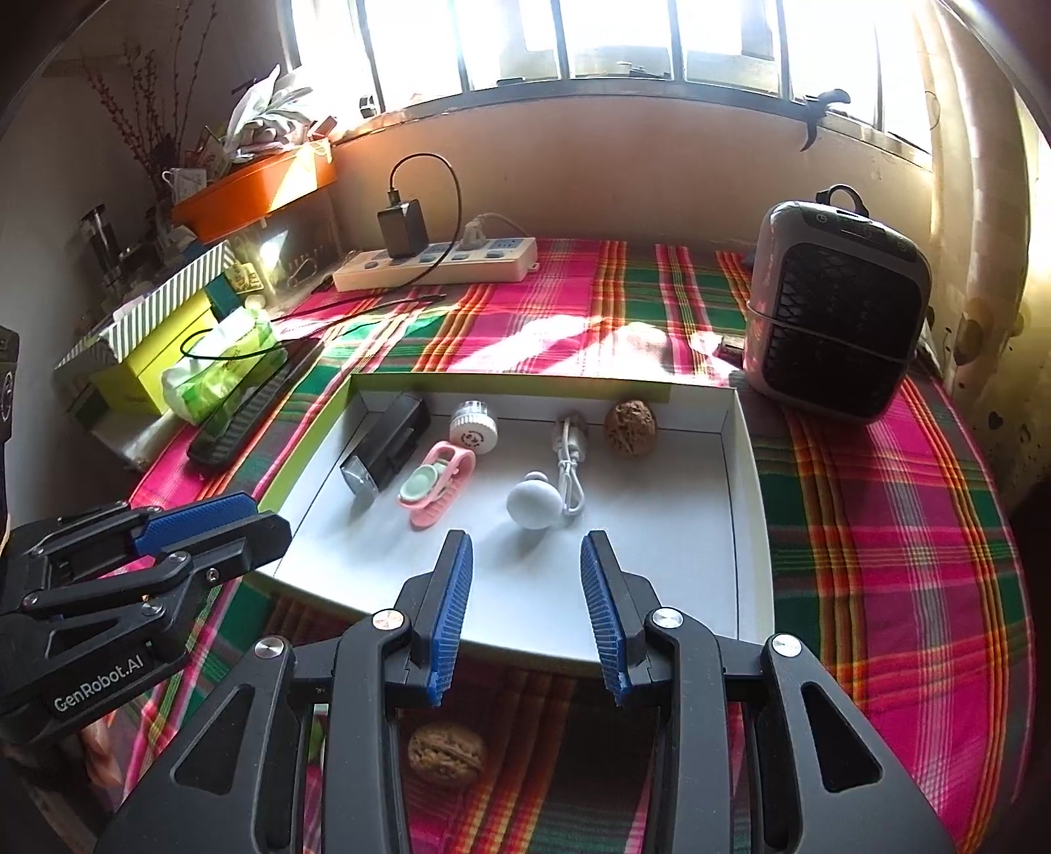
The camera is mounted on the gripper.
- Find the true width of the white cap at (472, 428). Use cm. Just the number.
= 2.5
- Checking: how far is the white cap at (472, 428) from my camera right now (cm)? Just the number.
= 21.6
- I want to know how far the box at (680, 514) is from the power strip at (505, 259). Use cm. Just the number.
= 30.9
